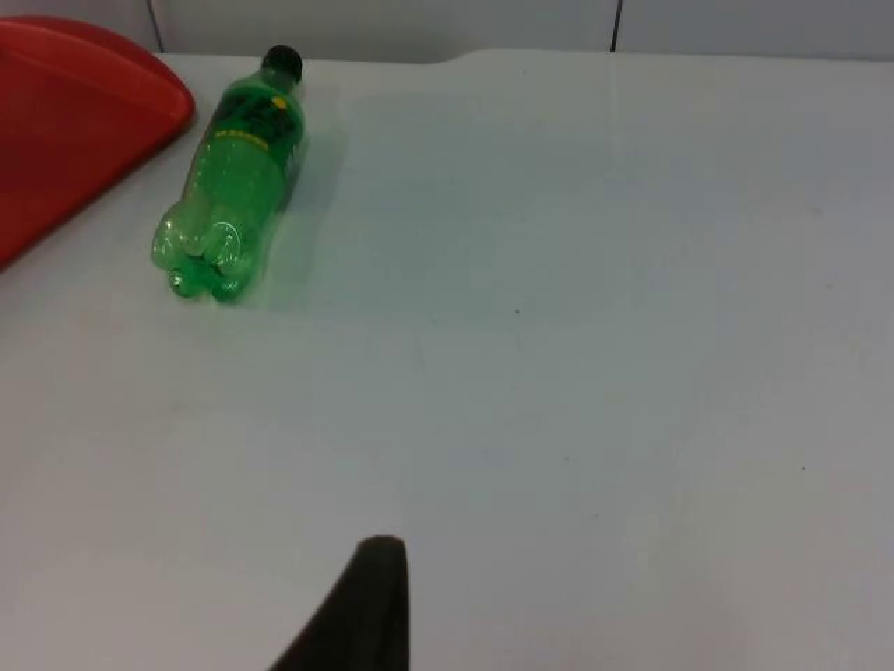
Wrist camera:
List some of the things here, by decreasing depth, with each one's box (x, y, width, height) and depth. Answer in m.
red plastic tray: [0, 17, 194, 251], 0.670 m
green plastic bottle: [151, 46, 154, 256], 0.506 m

